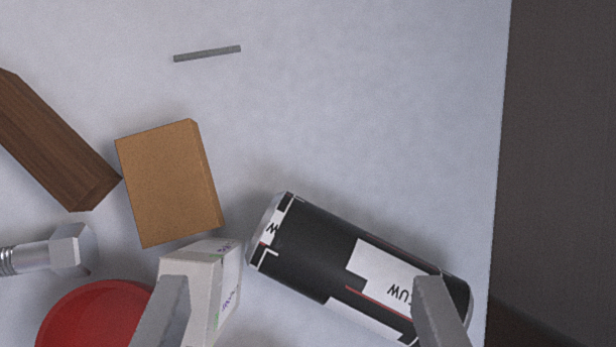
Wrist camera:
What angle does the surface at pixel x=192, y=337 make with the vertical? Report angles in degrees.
90 deg.
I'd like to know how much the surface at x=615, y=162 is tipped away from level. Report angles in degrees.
90 deg.
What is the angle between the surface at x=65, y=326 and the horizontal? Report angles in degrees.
77 deg.
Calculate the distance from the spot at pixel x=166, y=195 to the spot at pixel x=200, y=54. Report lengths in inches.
4.0 inches.
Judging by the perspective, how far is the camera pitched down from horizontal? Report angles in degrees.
87 deg.
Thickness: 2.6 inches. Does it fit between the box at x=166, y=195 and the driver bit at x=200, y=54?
No.
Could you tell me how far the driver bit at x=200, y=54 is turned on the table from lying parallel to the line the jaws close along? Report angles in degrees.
9 deg.
